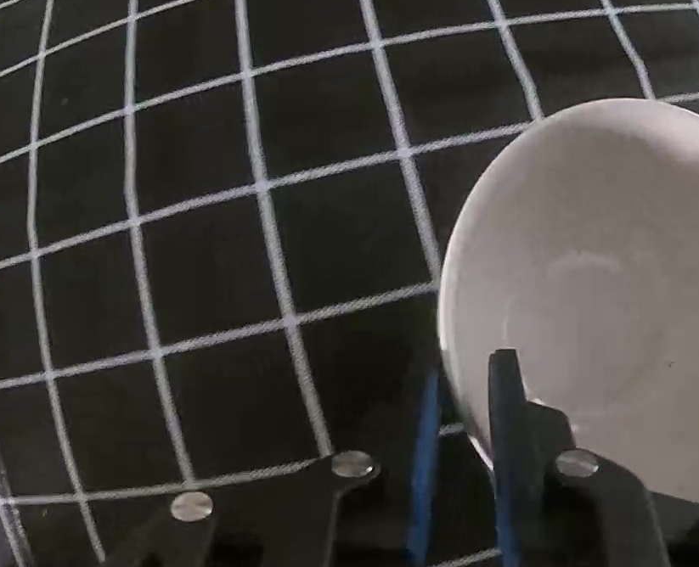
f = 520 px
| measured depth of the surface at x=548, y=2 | 179 millimeters |
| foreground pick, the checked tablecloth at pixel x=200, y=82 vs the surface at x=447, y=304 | the surface at x=447, y=304 |
